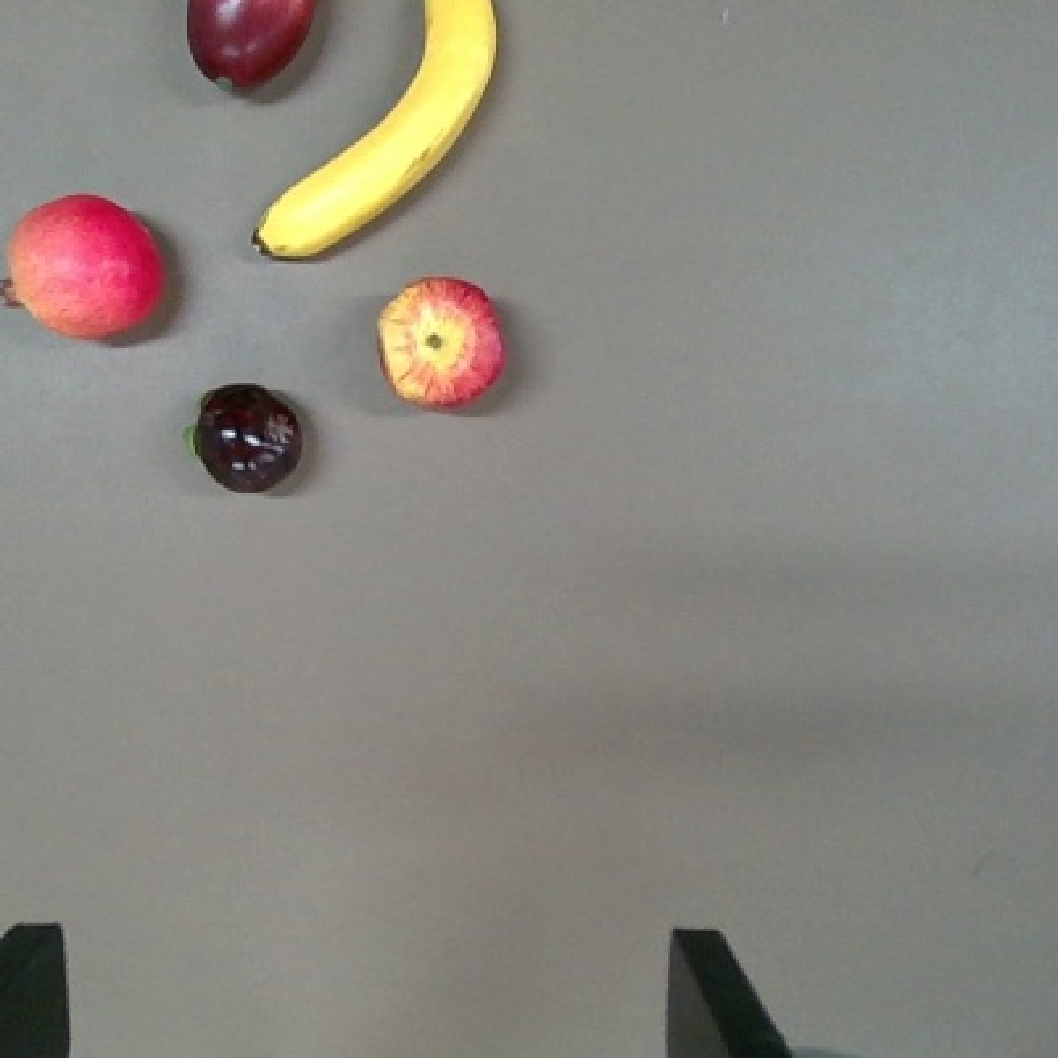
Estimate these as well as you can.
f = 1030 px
Query: Does a 4 inches opening suffice to grasp the dark plum at (x=249, y=439) across its width? Yes or no?
Result: Yes
Query: Report the point-to-point distance between the red-yellow mango at (x=251, y=3) and the plain red round fruit at (x=85, y=265). Measure in inches.
Result: 6.2 inches
